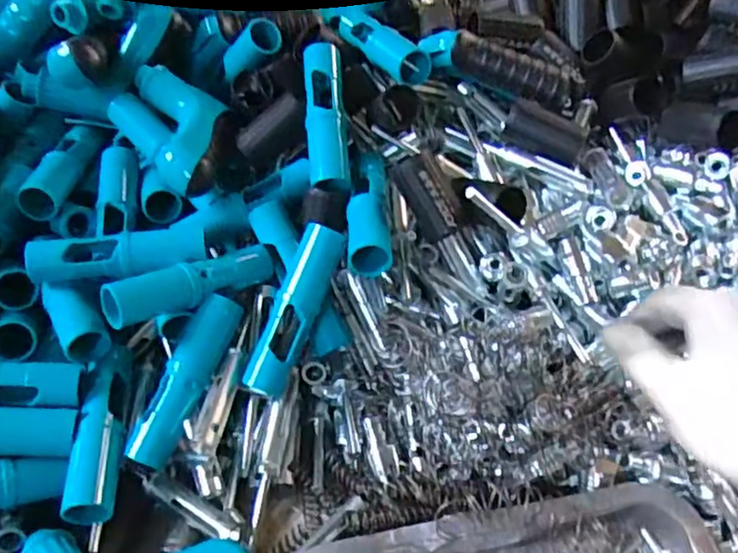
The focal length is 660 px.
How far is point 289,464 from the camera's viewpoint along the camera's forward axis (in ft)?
1.533

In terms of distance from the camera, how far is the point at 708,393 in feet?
0.995

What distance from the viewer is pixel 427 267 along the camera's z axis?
1.611 feet

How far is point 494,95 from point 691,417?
0.323m

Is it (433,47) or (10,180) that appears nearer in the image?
(10,180)

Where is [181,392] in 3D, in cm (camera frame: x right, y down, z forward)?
(-12.4, 7.7, 43.8)

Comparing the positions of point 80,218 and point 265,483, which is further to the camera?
point 80,218

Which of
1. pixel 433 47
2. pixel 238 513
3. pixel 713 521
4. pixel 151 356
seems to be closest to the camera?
pixel 713 521

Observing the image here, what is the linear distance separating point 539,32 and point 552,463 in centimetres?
36.4

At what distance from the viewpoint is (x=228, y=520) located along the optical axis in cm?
43.4

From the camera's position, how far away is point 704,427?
0.979 feet

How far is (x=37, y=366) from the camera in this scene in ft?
1.420

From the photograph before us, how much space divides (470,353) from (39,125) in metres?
0.404

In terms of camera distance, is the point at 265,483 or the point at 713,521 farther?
the point at 265,483

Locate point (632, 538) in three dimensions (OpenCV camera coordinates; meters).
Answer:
(0.161, 0.160, 0.403)

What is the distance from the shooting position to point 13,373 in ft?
1.400

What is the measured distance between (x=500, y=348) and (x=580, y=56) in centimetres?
27.3

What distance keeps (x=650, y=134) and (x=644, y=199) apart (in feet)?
0.277

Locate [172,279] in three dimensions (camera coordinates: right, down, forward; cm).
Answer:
(-13.2, 0.2, 44.1)

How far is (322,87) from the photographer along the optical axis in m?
0.523

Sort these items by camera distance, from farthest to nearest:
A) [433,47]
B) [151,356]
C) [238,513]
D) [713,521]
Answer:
[433,47], [151,356], [238,513], [713,521]

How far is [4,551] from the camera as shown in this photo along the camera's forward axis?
1.318 ft

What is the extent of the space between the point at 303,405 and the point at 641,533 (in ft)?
0.808
